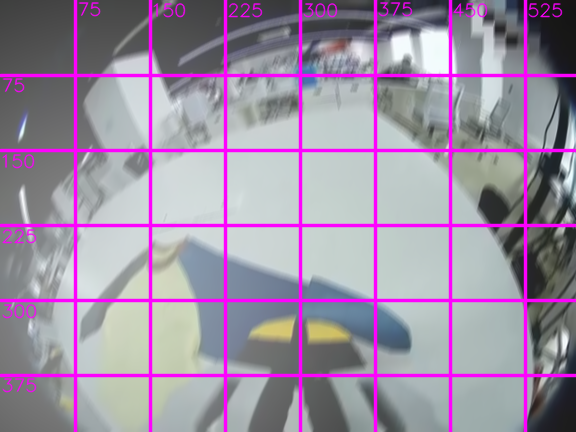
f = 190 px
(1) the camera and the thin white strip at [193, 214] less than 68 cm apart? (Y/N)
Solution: Y
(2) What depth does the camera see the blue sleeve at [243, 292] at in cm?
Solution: 23.1 cm
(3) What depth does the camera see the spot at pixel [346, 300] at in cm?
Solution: 13.1 cm
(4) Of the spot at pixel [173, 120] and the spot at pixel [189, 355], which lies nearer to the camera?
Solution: the spot at pixel [189, 355]
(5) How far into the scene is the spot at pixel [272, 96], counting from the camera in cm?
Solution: 164.7 cm
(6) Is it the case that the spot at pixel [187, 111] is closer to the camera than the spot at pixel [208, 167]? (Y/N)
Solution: N
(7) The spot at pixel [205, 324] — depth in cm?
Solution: 20.5 cm
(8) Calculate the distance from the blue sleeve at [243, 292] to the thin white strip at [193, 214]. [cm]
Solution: 26.2 cm
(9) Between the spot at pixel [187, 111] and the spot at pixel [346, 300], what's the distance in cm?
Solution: 252.8 cm
